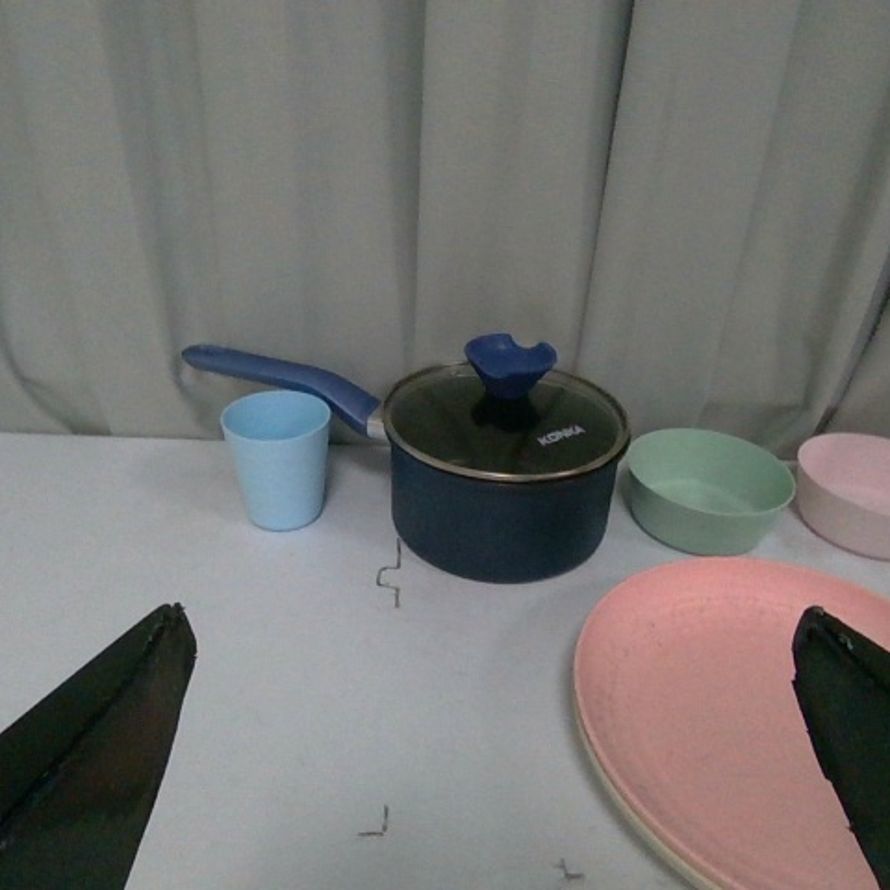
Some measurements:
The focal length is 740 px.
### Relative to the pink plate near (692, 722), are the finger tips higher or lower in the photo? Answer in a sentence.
In the photo, the finger tips appear higher than the pink plate near (692, 722).

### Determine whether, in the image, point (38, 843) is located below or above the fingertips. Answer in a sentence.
Point (38, 843) appears below the fingertips in the image.

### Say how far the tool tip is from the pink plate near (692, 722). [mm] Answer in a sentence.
Measured from the fingertips, the pink plate near (692, 722) is 341 mm away.

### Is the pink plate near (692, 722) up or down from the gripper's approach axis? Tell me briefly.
It's down.

